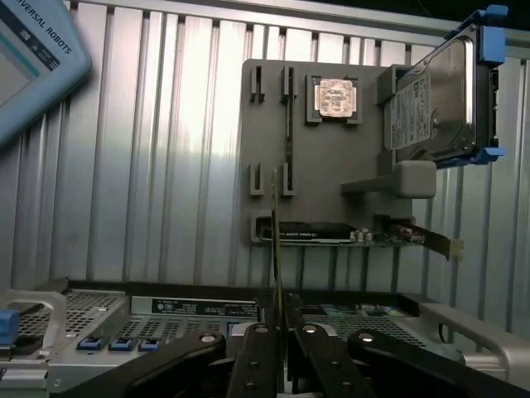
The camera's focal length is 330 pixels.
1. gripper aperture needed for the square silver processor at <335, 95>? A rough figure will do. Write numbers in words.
five centimetres
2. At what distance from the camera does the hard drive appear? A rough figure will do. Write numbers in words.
twenty-eight centimetres
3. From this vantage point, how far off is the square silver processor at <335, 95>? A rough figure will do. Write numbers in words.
thirty-seven centimetres
